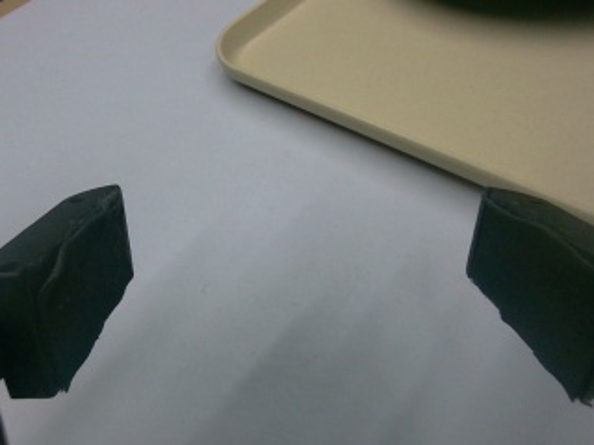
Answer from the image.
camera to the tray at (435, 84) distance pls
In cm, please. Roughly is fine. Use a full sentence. The depth of the tray at (435, 84) is 19 cm.
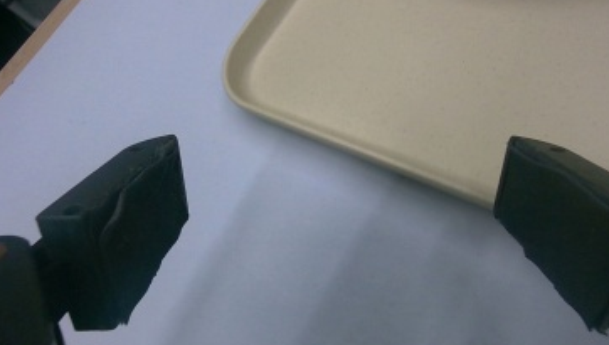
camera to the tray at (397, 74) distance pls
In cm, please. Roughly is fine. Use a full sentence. The depth of the tray at (397, 74) is 15 cm.
